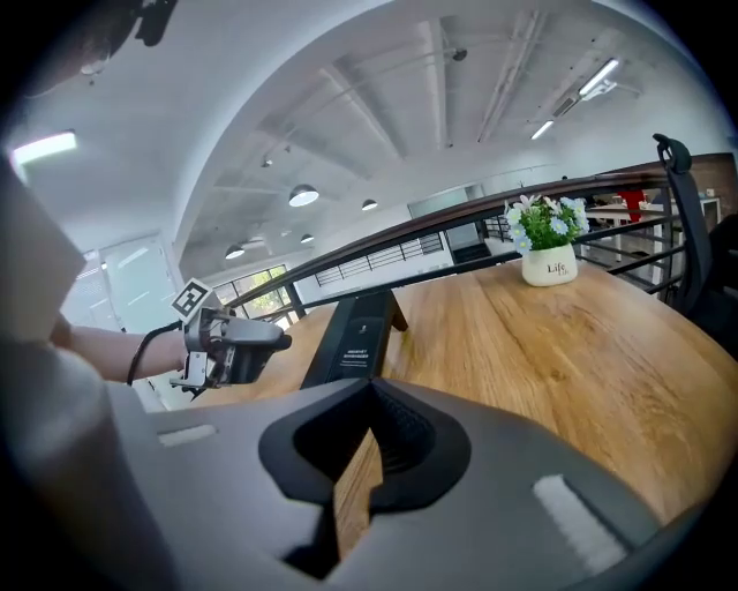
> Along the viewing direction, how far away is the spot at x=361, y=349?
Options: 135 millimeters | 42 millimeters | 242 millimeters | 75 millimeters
242 millimeters
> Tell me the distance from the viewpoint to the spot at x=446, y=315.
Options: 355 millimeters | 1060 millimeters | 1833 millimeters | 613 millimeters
355 millimeters
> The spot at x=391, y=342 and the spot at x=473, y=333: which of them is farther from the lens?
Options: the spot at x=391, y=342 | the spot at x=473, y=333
the spot at x=391, y=342
